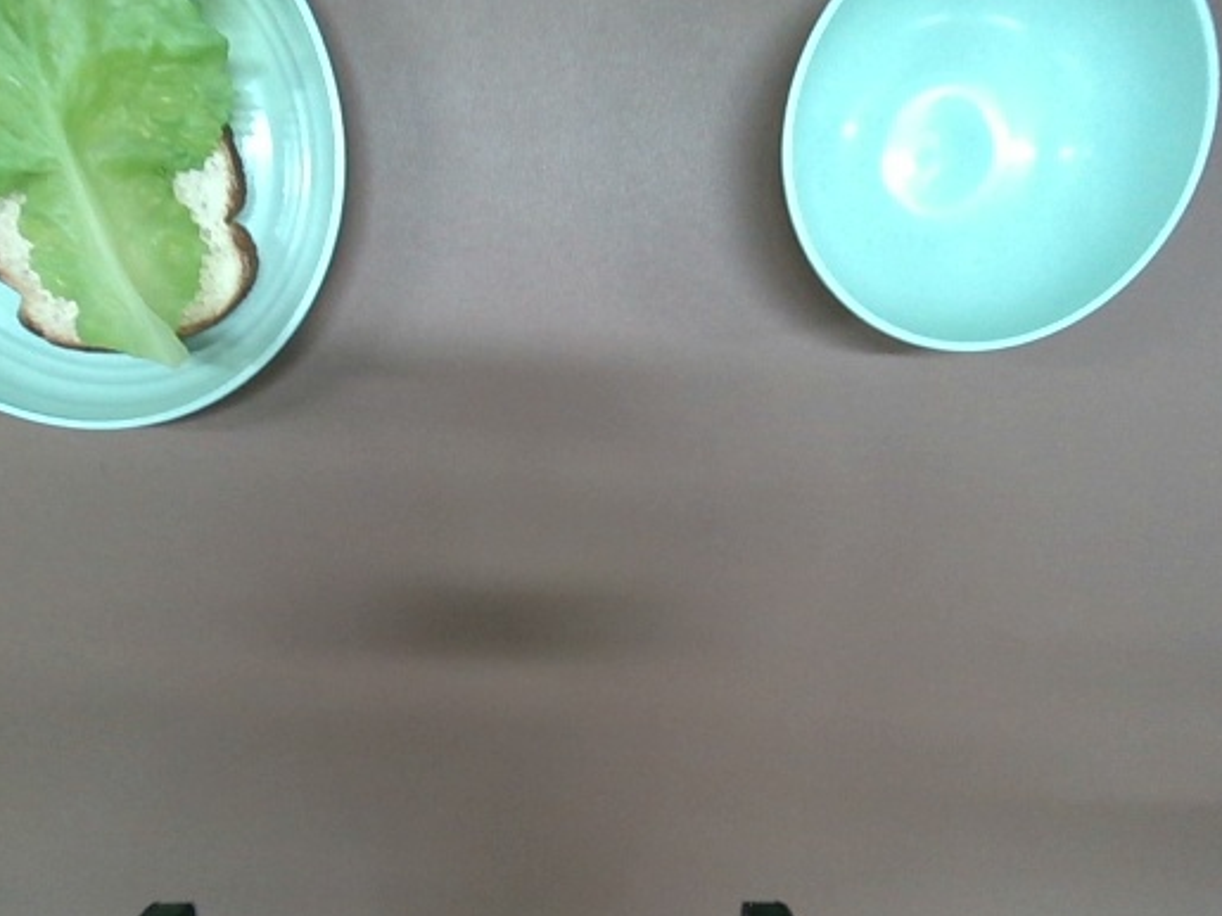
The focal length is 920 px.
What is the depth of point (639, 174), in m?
0.341
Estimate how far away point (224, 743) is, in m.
0.422
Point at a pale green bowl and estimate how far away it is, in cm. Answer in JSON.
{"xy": [993, 155], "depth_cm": 32.9}
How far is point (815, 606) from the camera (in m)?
0.399
